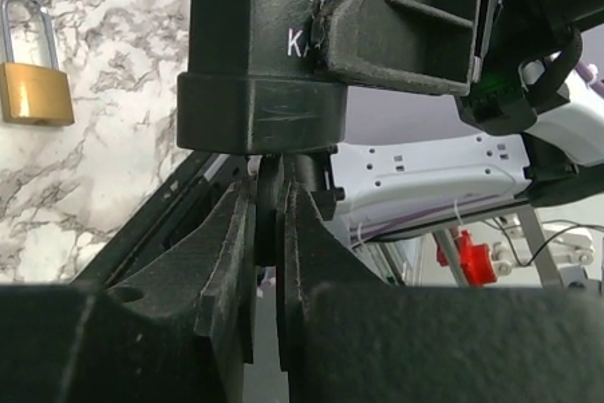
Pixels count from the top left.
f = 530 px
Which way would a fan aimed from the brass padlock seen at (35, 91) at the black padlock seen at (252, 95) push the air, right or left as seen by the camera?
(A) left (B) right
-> (B) right
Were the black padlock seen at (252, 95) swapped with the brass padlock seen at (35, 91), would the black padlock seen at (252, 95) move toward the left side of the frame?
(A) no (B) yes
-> (B) yes
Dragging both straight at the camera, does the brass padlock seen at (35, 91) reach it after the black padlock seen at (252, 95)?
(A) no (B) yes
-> (B) yes
